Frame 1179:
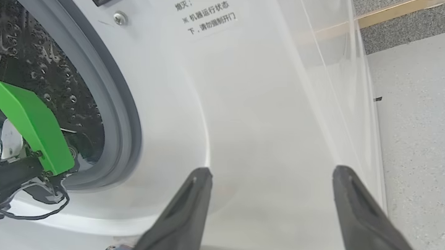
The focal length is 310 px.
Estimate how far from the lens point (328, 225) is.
Close to 29.2 cm.

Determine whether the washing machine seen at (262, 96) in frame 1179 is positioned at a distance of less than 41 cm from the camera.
yes

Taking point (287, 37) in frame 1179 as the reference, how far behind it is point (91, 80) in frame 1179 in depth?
Point (91, 80) in frame 1179 is 8.9 cm farther back.

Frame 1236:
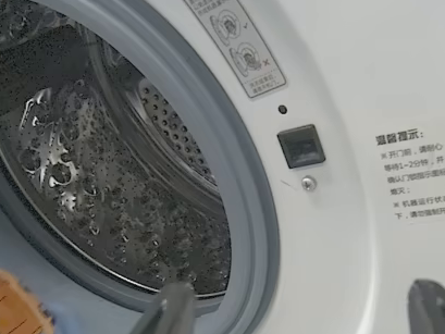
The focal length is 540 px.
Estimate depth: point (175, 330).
Roughly 9.0 cm from the viewpoint.

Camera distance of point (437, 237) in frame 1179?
Around 41.5 cm.

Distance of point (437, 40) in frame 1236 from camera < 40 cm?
yes

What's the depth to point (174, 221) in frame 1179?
About 8.2 cm from the camera.

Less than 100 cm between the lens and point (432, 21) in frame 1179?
yes

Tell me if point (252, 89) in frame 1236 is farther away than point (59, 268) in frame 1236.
no

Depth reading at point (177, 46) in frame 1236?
Depth: 30.8 cm.

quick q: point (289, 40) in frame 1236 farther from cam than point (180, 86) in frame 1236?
no

